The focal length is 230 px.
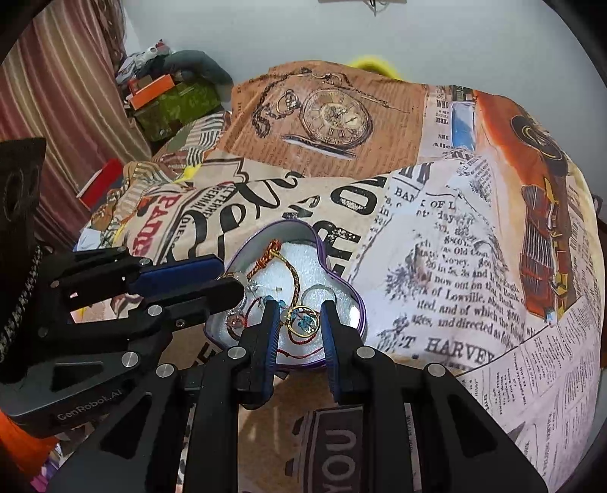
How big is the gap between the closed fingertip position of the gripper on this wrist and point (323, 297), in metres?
0.021

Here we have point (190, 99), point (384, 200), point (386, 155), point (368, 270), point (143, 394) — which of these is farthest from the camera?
point (190, 99)

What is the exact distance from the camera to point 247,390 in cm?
6.5

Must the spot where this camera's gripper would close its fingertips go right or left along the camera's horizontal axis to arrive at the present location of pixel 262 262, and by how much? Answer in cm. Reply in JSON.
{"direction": "left", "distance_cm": 2.4}

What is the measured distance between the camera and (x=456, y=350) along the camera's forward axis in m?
0.100

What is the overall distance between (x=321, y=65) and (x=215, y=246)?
0.481m

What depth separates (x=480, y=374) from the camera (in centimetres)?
8.5

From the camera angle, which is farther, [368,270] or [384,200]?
[384,200]

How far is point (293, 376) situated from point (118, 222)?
0.734 meters

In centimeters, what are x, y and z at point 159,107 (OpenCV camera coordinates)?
(-80.2, -84.4, 101.6)

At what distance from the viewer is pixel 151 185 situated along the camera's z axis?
0.663 m

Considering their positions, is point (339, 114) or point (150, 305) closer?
point (150, 305)

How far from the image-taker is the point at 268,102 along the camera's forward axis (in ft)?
1.195

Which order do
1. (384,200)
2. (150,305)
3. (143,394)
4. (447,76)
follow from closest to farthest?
(143,394), (150,305), (384,200), (447,76)

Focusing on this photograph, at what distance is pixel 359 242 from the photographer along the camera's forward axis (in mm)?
181

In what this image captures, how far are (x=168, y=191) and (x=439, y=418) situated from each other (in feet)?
1.139

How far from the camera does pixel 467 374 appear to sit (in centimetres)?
8.8

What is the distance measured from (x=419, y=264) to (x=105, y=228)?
0.841 m

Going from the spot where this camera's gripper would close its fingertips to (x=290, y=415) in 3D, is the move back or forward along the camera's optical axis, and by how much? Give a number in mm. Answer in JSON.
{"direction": "back", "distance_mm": 18}

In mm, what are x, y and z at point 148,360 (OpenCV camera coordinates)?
(-54, 41, 67)

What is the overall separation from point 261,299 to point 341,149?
297mm

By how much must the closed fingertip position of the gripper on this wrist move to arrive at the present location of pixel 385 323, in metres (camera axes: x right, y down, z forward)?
(0.057, 0.011, 0.011)

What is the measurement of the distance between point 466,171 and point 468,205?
0.189 feet

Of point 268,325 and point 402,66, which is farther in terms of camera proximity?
point 402,66

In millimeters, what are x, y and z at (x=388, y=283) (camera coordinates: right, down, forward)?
(65, 23, 155)

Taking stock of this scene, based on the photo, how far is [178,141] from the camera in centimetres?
84.7

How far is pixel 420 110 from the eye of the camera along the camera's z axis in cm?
37.7
